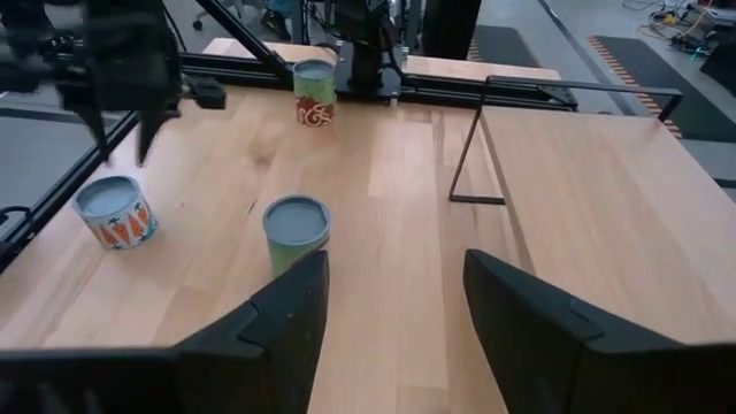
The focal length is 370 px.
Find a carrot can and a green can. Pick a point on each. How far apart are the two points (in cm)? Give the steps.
Carrot can: pixel (110, 206), depth ≈ 39.4 cm
Green can: pixel (313, 70), depth ≈ 56.4 cm
Difference in the image plane ≈ 28.1 cm
Depth difference = 56.4 − 39.4 = 17.0 cm
Total distance = √(difference in the image plane² + depth difference²) = √(28.1² + 17.0²) = 32.8 cm
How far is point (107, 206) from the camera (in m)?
0.39
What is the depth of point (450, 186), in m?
0.52
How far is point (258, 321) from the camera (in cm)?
6.4
